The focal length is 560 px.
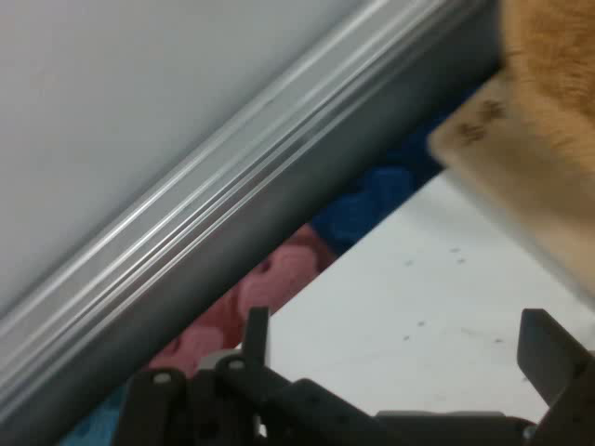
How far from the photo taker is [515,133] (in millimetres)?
412

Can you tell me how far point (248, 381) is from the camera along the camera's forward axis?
0.407ft

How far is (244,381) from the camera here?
0.12 metres

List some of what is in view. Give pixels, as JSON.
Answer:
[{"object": "board", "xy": [502, 158]}]

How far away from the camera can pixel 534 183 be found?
0.40m

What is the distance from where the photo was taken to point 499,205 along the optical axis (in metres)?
0.41
